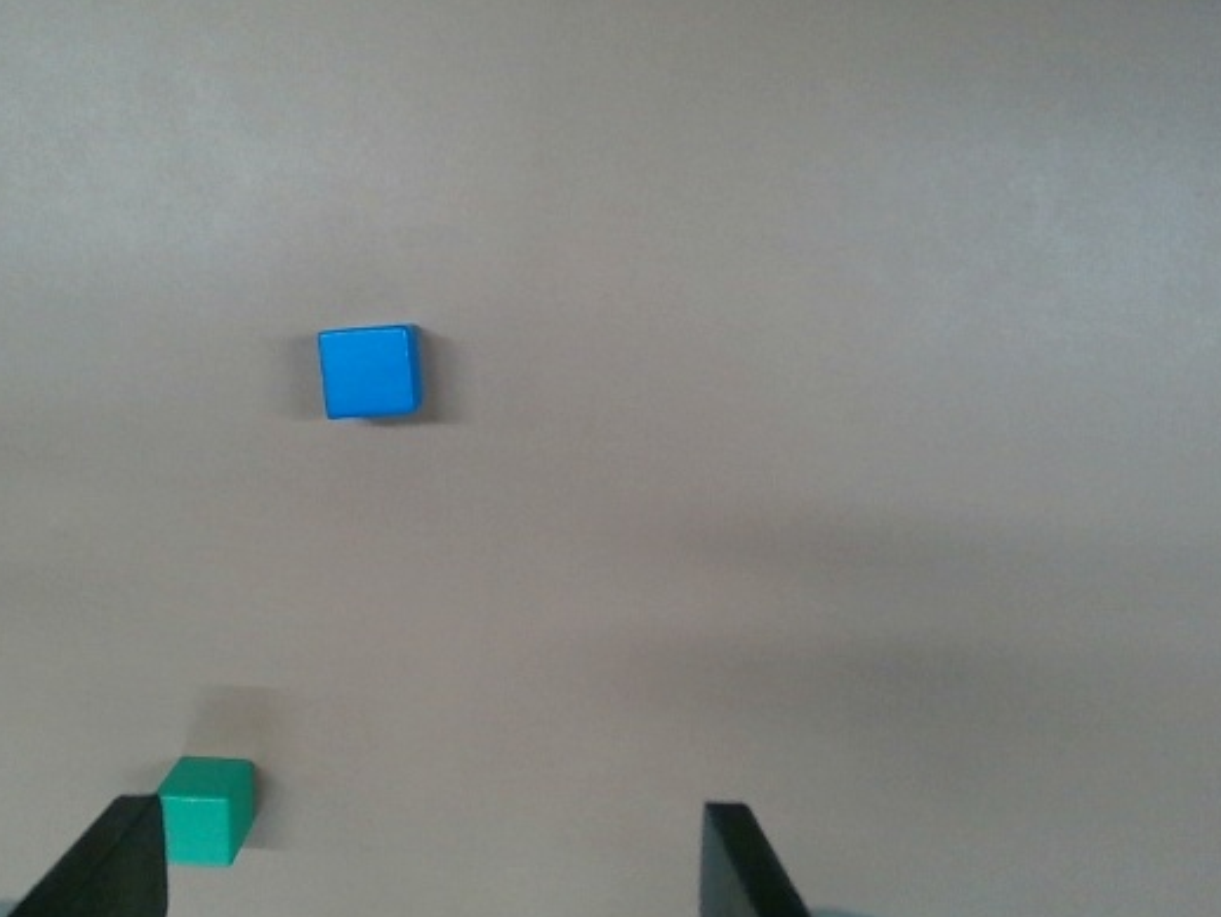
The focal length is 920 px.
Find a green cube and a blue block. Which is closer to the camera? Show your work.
Green cube: pixel (208, 809), depth ≈ 56.8 cm
Blue block: pixel (373, 373), depth ≈ 50.7 cm
Compare the depths: 50.7 < 56.8
Closer to the camera: blue block
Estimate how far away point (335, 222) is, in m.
0.536
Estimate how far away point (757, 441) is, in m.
0.555
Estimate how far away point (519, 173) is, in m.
0.528
